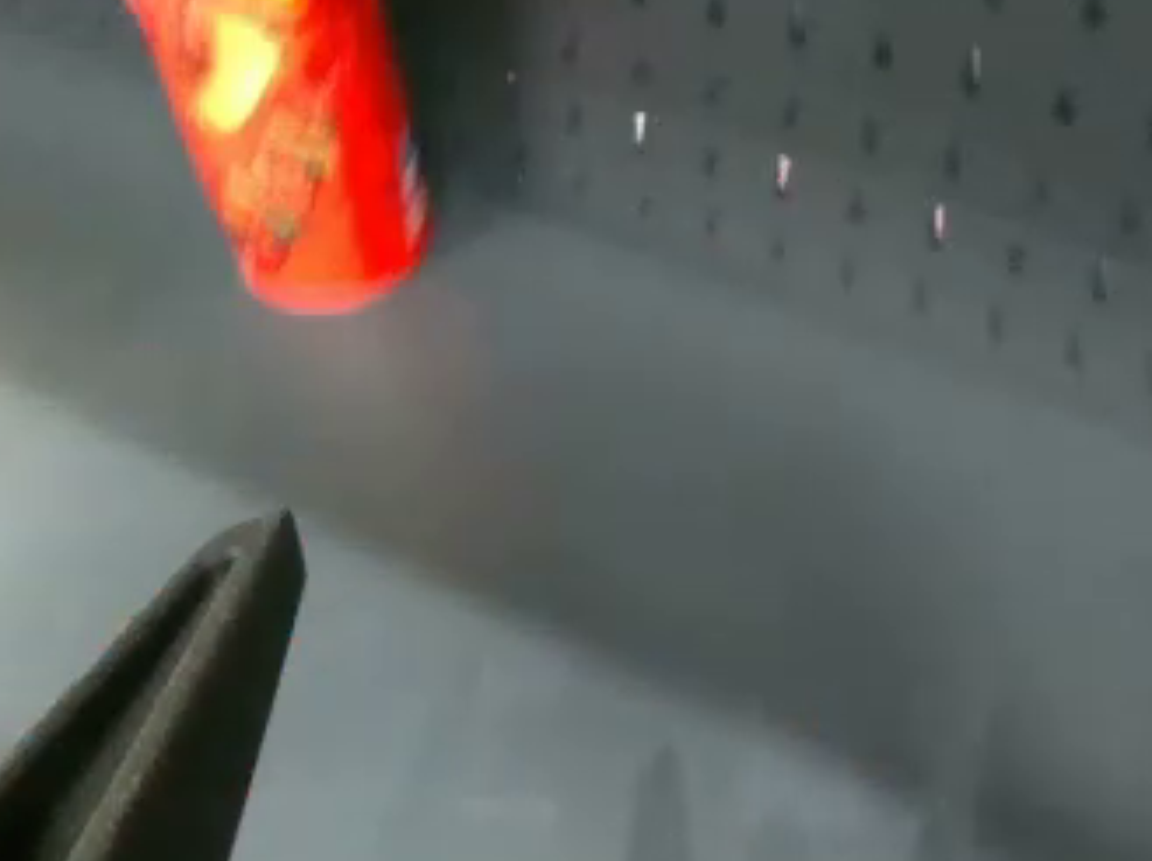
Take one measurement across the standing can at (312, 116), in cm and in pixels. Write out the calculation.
True size ≈ 6.7 cm
Opposite edges: (188, 144), (404, 97)
Size in the image = √((404 − 188)² + (144 − 97)²) = 221 px
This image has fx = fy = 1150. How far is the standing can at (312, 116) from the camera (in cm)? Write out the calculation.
Distance = focal length × true size ÷ size in the image = 1150 × 6.7 ÷ 221 = 34.9 cm
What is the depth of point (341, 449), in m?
0.36
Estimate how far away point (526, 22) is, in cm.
35.7
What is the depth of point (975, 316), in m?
0.36
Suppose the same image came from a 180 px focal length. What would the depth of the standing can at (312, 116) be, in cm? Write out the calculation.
Distance = focal length × true size ÷ size in the image = 180 × 6.7 ÷ 221 = 5.5 cm
